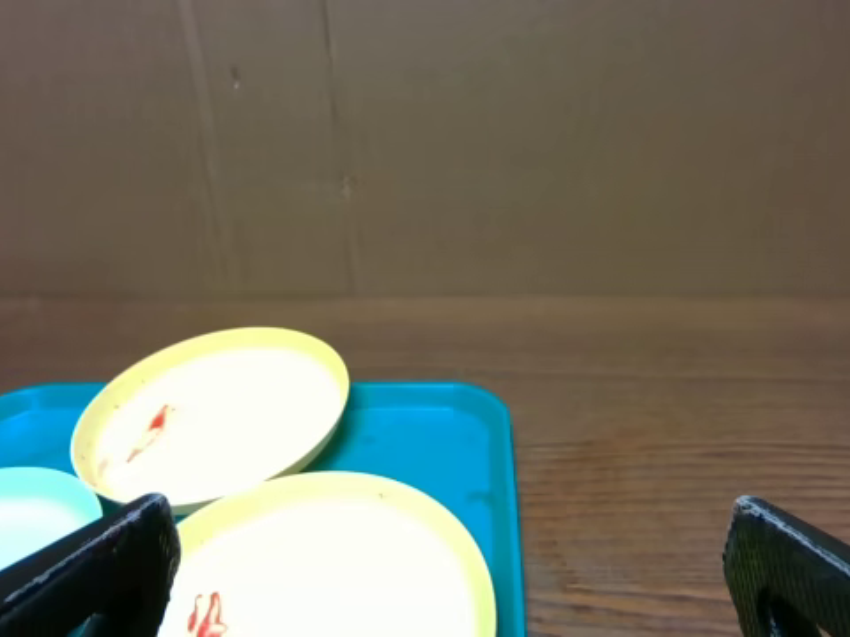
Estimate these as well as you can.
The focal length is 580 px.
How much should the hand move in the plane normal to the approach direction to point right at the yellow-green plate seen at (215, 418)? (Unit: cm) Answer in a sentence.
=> The sideways and vertical offset from the gripper's axis to the yellow-green plate seen at (215, 418) is 17.4 centimeters left and 17.3 centimeters down.
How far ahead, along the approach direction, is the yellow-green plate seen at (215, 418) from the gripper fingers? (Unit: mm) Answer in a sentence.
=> In the pointing direction, the distance still to close between the jaws and the yellow-green plate seen at (215, 418) is 281 millimeters.
